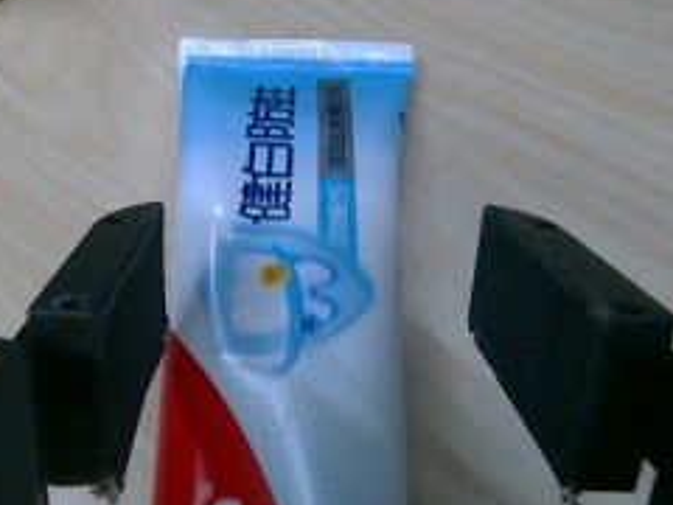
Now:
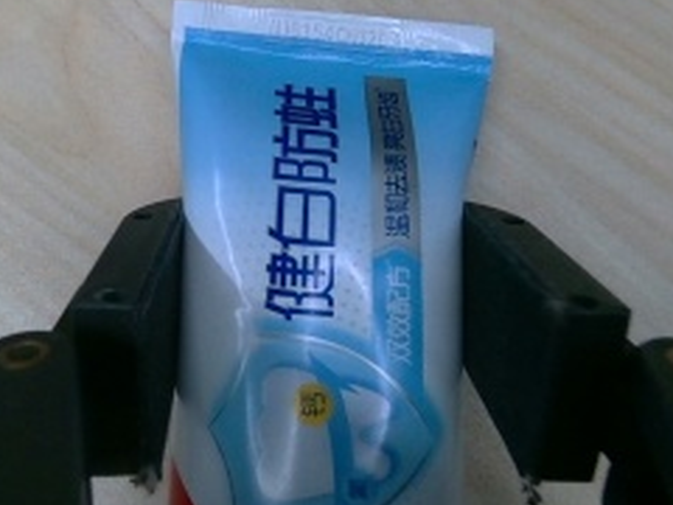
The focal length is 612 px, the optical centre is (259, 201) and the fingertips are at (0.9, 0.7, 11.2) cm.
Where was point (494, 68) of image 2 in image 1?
[416, 72]
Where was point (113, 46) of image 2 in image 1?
[135, 82]
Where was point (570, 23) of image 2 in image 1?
[473, 40]
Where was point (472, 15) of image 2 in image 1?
[396, 39]
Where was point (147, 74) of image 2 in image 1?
[159, 99]
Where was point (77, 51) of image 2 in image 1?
[109, 88]
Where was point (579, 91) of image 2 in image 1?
[484, 84]
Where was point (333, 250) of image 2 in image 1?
[290, 178]
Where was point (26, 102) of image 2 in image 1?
[72, 123]
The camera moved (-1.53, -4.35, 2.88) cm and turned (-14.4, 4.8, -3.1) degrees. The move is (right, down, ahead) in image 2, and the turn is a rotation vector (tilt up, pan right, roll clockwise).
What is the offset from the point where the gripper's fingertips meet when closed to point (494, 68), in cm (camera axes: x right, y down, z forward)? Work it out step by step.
Same point in image 1: (416, 72)
Lens distortion: small
With the camera's turn undone = (416, 72) rotated by (14.4, -4.8, 3.1) degrees = (385, -89)
Disparity in y = -89 − 68 = -157 px
Pixels from centre = -89 − 201 = -290 px
Depth = (focal length × move down − pixels from centre × move ahead) / disparity = (612 × (-4.35) − (-290) × 2.88) / (-157) = (-2662.2 − (-835.2)) / (-157) = -1827 / (-157) = 11.6 cm
Right of the camera = (x − centre x) × depth / focal length = (494 − 259) × 11.6 / 612 = 4.5 cm
Down from the camera = (y − centre y) × depth / focal length = (68 − 201) × 11.6 / 612 = -2.5 cm
From the fingertips = (right, down, depth) − fingertips = (4.5, -2.5, 11.6) − (0.9, 0.7, 11.2) = (3.6, -3.2, 0.4) cm
Between the fingers? no
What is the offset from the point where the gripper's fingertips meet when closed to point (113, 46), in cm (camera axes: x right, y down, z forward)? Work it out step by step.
Same point in image 1: (135, 82)
Lens distortion: small
With the camera's turn undone = (135, 82) rotated by (14.4, -4.8, 3.1) degrees = (79, -103)
Disparity in y = -103 − 46 = -149 px
Pixels from centre = -103 − 201 = -304 px
Depth = (focal length × move down − pixels from centre × move ahead) / disparity = (612 × (-4.35) − (-304) × 2.88) / (-149) = (-2662.2 − (-875.52)) / (-149) = -1786.68 / (-149) = 12.0 cm
Right of the camera = (x − centre x) × depth / focal length = (113 − 259) × 12.0 / 612 = -2.9 cm
Down from the camera = (y − centre y) × depth / focal length = (46 − 201) × 12.0 / 612 = -3.0 cm
From the fingertips = (right, down, depth) − fingertips = (-2.9, -3.0, 12.0) − (0.9, 0.7, 11.2) = (-3.8, -3.7, 0.8) cm
Between the fingers? no
